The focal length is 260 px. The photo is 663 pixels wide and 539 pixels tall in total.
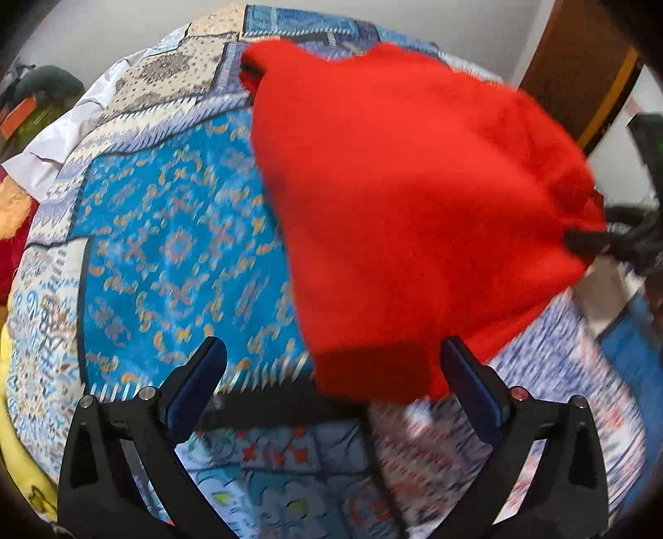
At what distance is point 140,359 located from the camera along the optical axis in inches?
5.73

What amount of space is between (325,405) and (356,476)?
4.4 cm

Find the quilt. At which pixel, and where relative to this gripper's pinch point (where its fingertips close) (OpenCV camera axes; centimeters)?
(165,231), offset (-15.1, -6.7, 6.3)

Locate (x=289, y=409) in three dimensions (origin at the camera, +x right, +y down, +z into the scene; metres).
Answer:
(-0.025, 0.081, 0.128)

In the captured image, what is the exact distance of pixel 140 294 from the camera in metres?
0.17

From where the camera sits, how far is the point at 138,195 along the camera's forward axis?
191 millimetres

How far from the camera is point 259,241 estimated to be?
0.20m

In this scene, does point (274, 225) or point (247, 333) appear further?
point (274, 225)

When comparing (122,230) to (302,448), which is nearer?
(302,448)

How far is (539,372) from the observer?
95 millimetres

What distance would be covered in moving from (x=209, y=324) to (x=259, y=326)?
1.85 inches

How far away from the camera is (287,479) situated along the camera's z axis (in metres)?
0.11

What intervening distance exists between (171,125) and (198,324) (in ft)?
0.73

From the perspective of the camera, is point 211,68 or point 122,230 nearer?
point 122,230

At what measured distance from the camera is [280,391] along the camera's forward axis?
0.14 m

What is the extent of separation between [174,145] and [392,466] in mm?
326

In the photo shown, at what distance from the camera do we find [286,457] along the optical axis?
0.11 meters

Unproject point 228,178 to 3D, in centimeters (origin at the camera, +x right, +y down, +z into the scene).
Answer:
(-9.6, -8.2, 21.2)

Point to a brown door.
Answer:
(580, 70)
